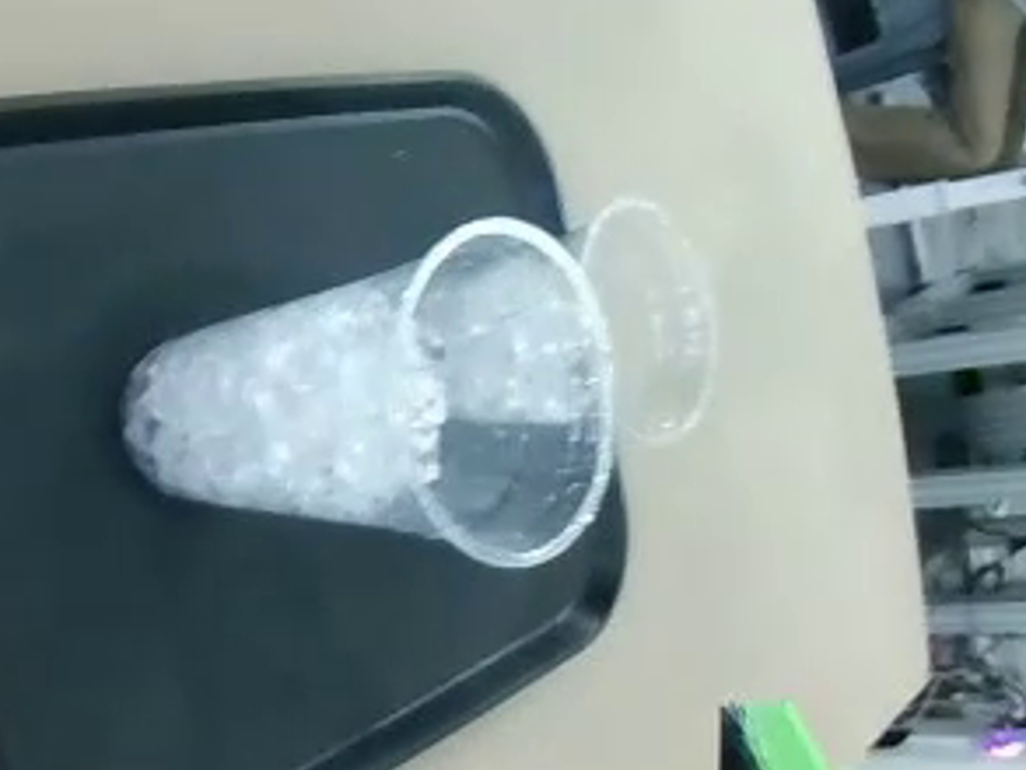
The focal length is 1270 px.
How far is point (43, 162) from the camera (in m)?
0.41
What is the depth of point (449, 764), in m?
0.52
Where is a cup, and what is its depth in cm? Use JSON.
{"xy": [369, 362], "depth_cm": 31.7}
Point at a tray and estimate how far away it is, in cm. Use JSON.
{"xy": [180, 677], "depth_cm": 42.9}
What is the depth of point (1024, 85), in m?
2.12
